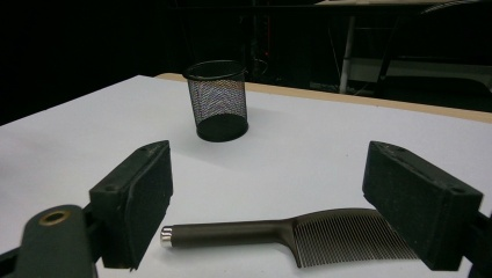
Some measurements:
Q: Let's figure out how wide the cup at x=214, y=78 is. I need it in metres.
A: 0.076 metres
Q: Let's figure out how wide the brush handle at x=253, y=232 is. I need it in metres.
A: 0.018 metres
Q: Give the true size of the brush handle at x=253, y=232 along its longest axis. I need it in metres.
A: 0.111 metres
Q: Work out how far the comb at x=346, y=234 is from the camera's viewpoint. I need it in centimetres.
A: 21.5 centimetres
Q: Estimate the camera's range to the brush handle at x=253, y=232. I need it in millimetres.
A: 217 millimetres
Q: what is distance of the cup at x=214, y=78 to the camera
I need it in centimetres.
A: 32.2 centimetres
